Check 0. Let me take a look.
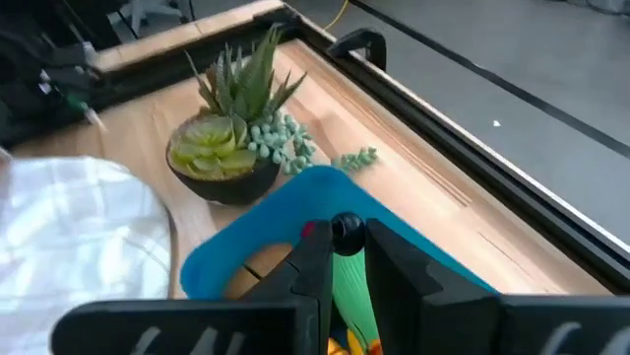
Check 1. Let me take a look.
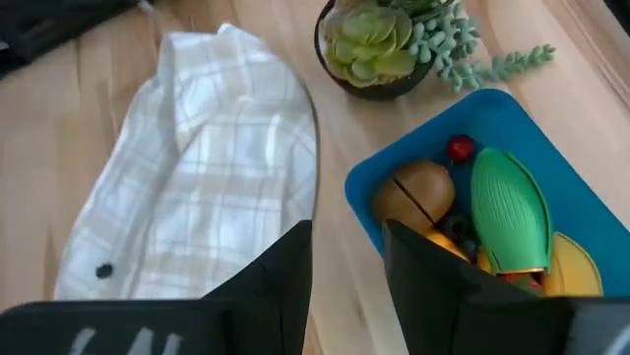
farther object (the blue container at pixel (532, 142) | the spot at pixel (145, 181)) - The spot at pixel (145, 181)
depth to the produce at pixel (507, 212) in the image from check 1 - 21.2 centimeters
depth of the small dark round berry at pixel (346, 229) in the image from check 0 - 10.7 centimeters
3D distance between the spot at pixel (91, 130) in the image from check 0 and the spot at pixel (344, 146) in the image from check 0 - 32.5 centimeters
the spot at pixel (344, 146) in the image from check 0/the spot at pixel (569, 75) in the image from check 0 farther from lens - The spot at pixel (569, 75) in the image from check 0
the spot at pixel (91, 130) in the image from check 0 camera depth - 40.5 centimeters
